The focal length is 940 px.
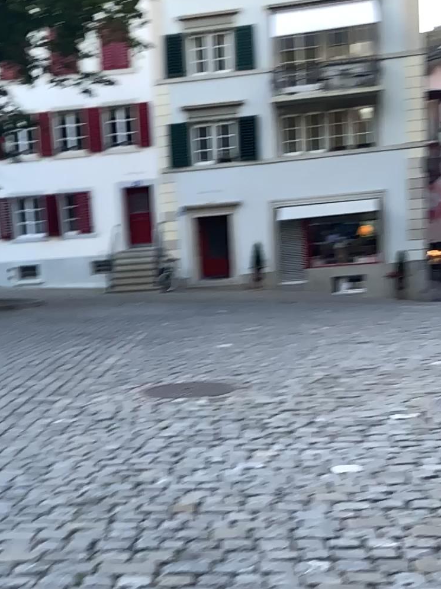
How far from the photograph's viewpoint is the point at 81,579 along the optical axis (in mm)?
3522

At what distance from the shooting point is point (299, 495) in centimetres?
457

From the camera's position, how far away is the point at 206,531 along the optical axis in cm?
408

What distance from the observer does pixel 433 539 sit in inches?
152

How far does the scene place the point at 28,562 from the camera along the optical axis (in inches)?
147
